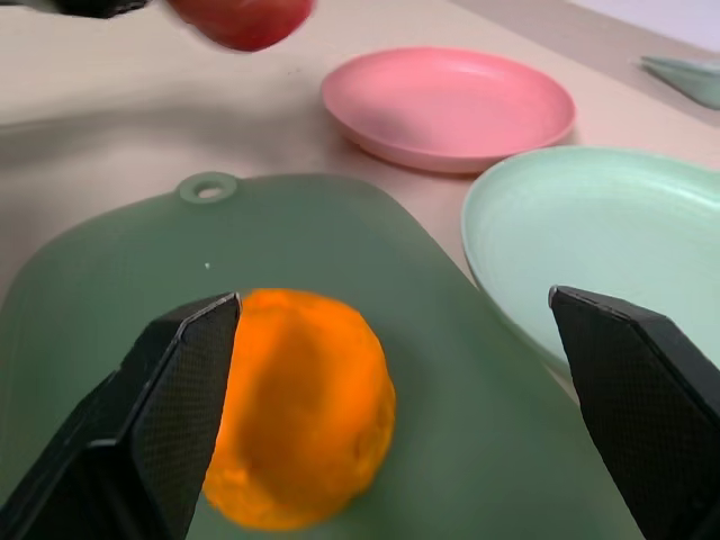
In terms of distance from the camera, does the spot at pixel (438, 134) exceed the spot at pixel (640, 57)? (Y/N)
N
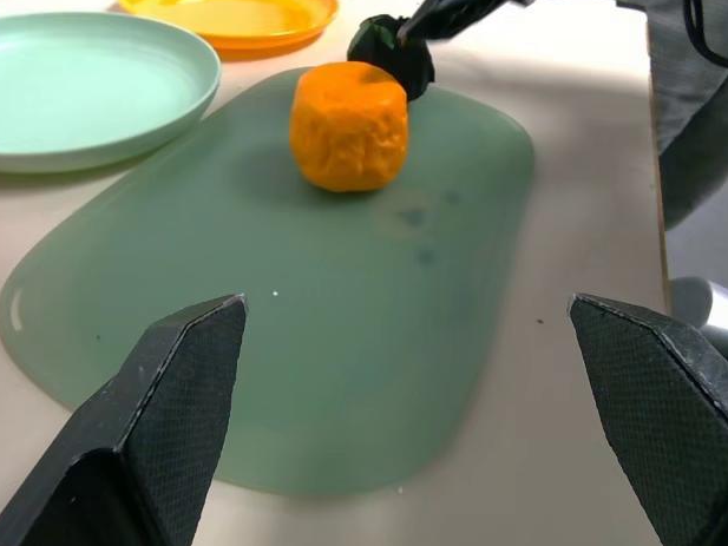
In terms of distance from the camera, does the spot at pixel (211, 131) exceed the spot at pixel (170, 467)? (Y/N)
Y
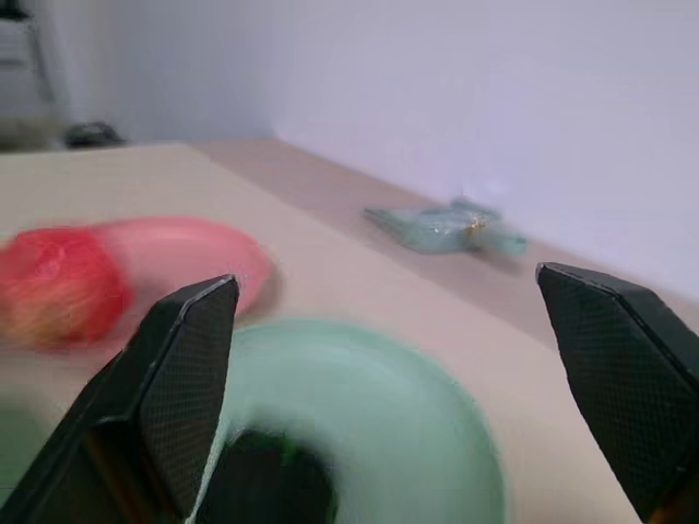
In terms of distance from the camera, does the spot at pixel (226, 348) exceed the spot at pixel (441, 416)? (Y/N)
N
